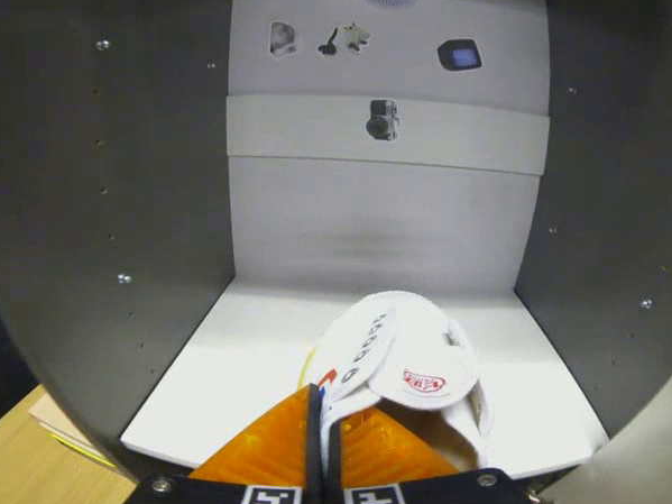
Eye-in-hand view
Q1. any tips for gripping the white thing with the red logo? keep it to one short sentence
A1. grip it gently but firmly so it doesn't slip or get squashed.

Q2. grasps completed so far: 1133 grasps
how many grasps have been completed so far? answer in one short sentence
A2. 1133 grasps have been completed so far.

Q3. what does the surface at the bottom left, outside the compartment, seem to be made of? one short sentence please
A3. it seems to be made of light-coloured wood.

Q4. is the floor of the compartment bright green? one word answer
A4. no

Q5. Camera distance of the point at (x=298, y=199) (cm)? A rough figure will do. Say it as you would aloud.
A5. thirty-nine centimetres

